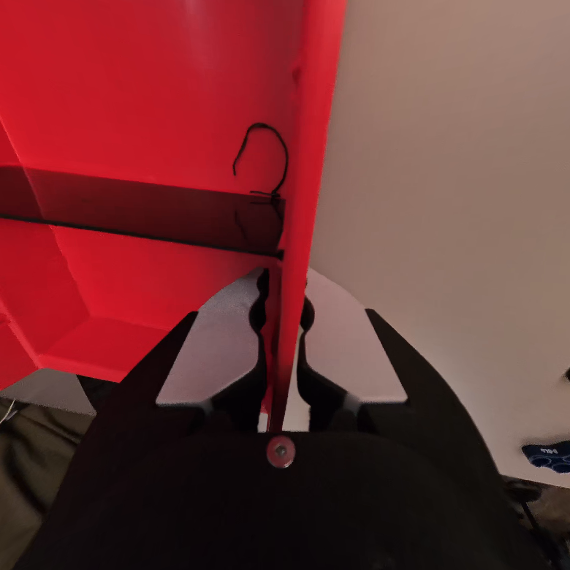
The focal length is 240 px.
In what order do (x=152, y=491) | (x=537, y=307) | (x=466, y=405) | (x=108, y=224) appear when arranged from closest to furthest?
(x=152, y=491) → (x=108, y=224) → (x=537, y=307) → (x=466, y=405)

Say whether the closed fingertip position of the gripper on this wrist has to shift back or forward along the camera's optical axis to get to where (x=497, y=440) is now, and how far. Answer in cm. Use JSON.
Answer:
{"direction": "forward", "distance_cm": 10.3}

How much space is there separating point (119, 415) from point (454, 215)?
0.576ft

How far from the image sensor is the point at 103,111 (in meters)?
0.13

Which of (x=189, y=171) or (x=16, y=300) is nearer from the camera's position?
(x=189, y=171)

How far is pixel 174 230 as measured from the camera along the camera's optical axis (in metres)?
0.10

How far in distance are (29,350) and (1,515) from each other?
0.32m

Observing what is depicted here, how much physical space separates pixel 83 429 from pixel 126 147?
0.47 metres

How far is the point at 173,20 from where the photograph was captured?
10.8 centimetres

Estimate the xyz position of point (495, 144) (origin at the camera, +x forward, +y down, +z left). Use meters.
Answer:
(0.118, -0.069, -0.104)

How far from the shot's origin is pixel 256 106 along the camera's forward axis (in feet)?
0.39

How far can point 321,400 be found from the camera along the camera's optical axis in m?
0.07

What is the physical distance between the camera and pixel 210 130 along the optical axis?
0.13 meters

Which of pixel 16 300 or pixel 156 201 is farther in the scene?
pixel 16 300

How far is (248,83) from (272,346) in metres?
0.14

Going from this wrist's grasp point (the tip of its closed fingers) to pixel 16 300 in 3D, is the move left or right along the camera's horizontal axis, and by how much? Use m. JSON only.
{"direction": "left", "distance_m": 0.187}

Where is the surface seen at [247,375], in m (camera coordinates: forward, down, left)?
(0.070, 0.027, 0.011)

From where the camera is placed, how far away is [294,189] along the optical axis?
0.06 m

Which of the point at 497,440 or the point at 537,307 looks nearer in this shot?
the point at 537,307

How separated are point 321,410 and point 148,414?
4.9cm

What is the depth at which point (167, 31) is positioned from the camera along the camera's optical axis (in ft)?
0.36

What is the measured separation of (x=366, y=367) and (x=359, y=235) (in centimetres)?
10.1

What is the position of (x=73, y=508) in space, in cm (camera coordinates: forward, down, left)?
(4.5, 4.3, 4.0)

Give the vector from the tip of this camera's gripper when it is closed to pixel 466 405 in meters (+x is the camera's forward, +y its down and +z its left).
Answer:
(0.073, 0.117, -0.167)

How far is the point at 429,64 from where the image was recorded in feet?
0.35

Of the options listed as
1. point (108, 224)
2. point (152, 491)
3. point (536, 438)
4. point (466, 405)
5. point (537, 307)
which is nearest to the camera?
point (152, 491)

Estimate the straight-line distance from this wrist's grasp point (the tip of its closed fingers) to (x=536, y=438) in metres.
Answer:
0.33
